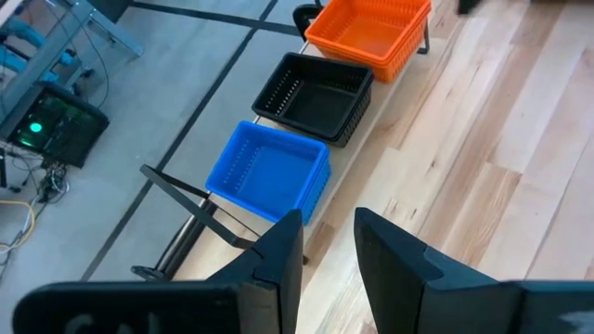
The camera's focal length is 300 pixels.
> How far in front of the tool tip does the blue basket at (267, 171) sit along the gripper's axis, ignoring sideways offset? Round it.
Roughly 14 in ahead of the tips.
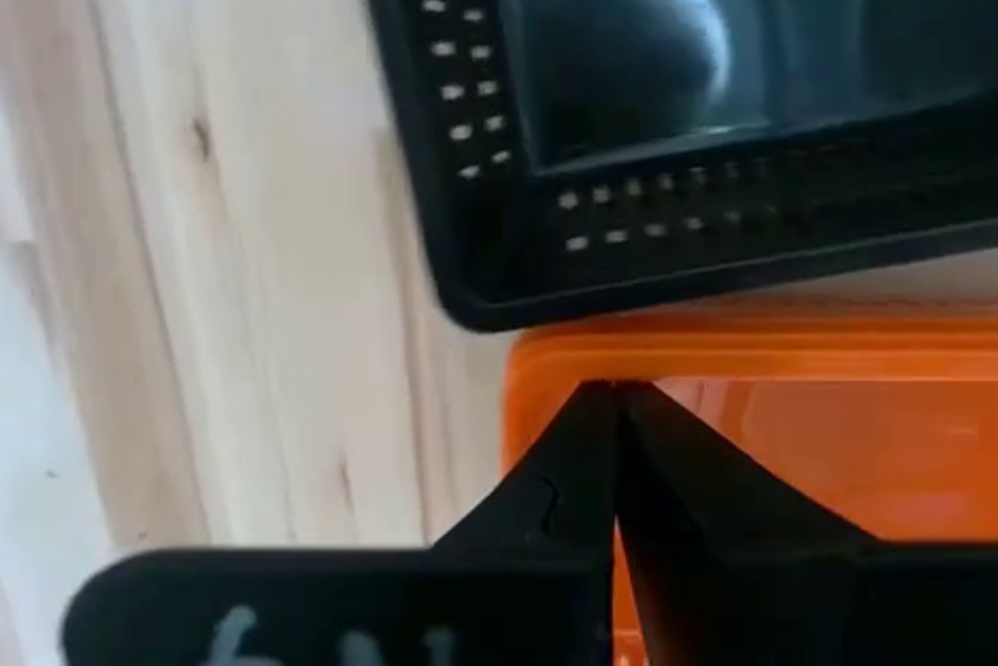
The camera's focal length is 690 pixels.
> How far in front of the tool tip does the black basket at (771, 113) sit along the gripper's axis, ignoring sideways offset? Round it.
Roughly 4 in ahead of the tips.
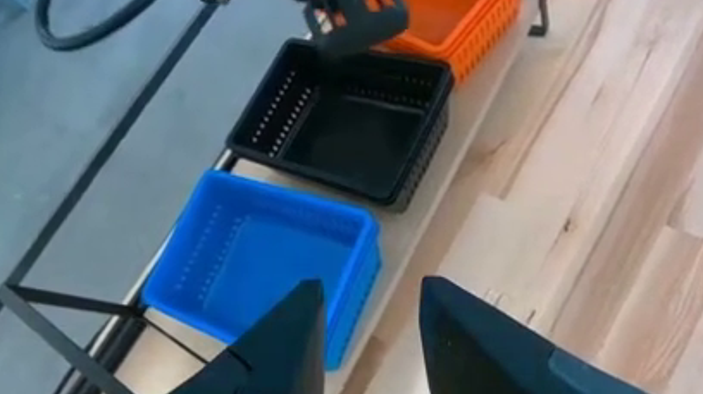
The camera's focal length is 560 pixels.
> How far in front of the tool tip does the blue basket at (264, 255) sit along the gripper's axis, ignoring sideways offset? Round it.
Roughly 13 in ahead of the tips.
